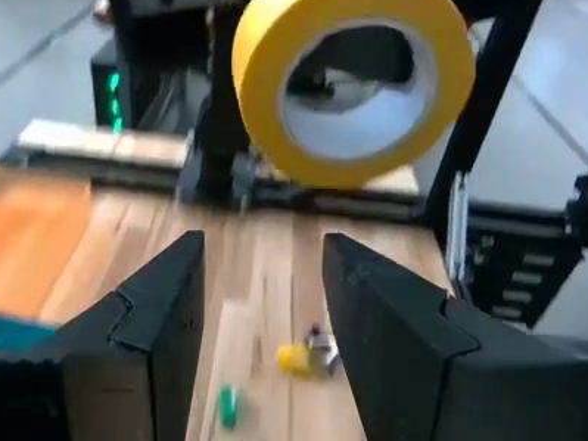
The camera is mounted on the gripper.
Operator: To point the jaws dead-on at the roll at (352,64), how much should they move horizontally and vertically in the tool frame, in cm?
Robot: right: 3.3, up: 3.7
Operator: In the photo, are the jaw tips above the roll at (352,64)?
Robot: no
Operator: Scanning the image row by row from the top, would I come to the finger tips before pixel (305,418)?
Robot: yes
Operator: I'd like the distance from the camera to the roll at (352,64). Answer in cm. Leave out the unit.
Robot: 15.8
